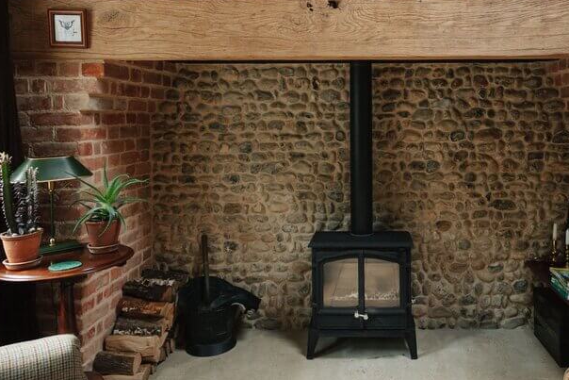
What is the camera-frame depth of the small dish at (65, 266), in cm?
245.5
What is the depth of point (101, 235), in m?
2.675
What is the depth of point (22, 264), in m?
2.453
